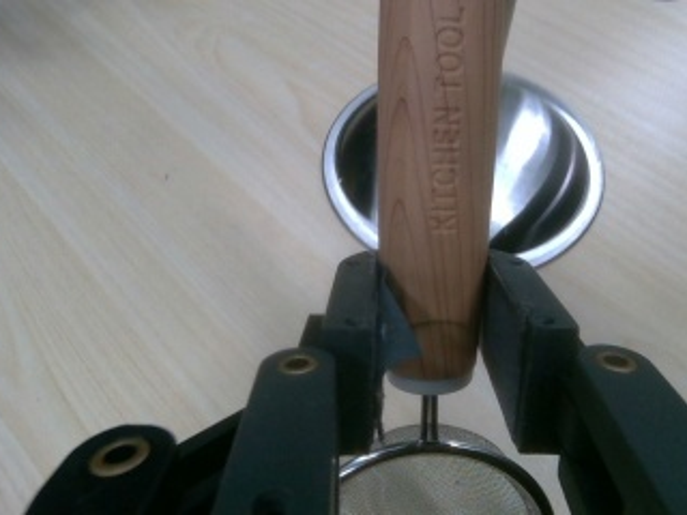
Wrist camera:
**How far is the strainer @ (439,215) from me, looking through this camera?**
About 8.7 cm.

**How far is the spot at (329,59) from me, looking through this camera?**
About 29.7 cm.

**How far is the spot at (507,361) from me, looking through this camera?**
About 8.0 cm.

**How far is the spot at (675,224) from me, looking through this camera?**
About 21.6 cm.

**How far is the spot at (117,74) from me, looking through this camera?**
About 30.6 cm.

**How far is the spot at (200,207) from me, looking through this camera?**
About 24.8 cm.

